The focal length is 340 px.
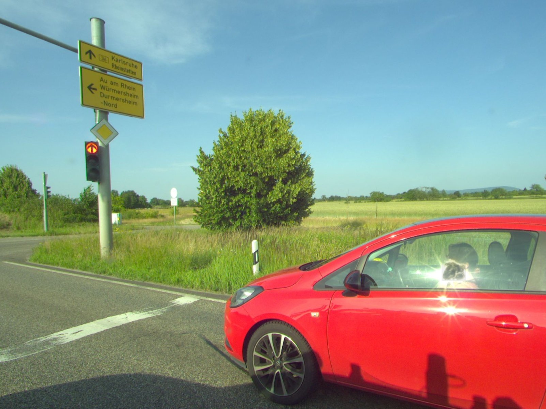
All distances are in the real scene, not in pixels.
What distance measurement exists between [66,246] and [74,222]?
18.8 metres

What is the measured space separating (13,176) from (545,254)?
48.7m

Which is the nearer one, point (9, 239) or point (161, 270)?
point (161, 270)

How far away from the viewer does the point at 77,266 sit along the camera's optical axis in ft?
30.6

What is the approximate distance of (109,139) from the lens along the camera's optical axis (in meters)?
10.4

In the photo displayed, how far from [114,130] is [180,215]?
57.9 m

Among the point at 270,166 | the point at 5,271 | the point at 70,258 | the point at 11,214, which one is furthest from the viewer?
the point at 11,214

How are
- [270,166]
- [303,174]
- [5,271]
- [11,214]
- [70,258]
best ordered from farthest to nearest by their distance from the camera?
[11,214] → [303,174] → [270,166] → [70,258] → [5,271]

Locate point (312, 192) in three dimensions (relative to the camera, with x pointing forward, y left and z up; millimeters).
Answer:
(19284, -2278, 666)

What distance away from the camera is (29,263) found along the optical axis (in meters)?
10.2

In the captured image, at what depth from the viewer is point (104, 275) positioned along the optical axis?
8201 mm

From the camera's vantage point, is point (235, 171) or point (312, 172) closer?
point (235, 171)

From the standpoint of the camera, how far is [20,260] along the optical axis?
10.7 m

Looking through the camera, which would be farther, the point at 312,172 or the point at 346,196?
the point at 346,196

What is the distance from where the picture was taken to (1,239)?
60.7 feet

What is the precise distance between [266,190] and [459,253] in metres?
15.3

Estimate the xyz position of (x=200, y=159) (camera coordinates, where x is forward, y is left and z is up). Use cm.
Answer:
(1812, 392, 233)

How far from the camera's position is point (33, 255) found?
11185 mm

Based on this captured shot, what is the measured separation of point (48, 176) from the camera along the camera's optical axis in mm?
23368

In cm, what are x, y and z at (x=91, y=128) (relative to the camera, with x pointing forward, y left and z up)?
(1004, 537, 217)

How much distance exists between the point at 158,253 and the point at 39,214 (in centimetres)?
2418

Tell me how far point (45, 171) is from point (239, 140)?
49.1 ft

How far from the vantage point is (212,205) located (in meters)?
17.7
